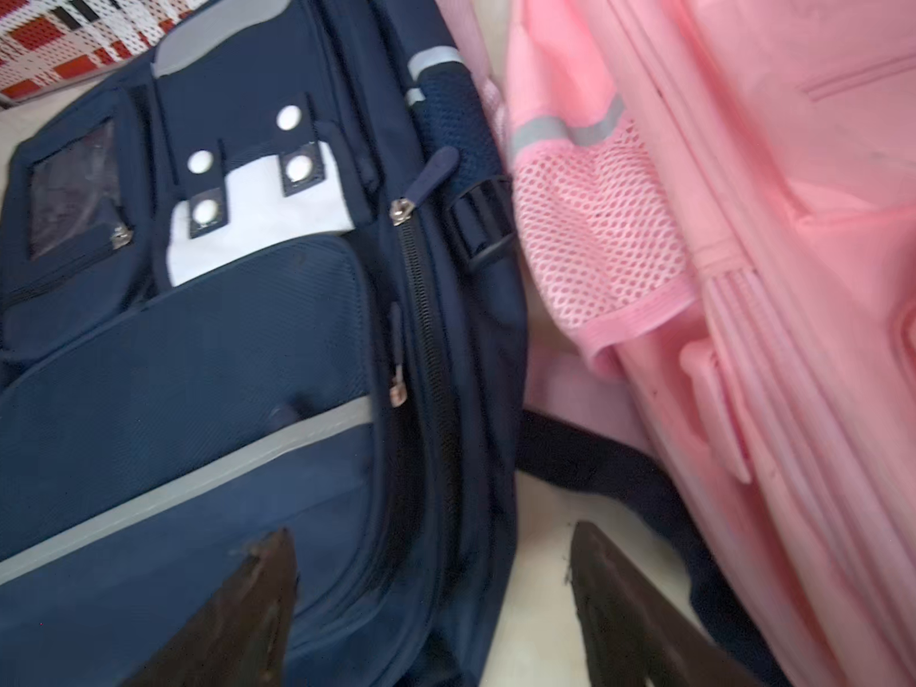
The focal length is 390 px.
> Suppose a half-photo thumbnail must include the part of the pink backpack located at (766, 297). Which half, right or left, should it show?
Right.
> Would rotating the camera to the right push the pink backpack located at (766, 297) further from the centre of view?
No.
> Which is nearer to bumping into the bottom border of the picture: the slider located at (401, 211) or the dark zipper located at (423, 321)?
The dark zipper.
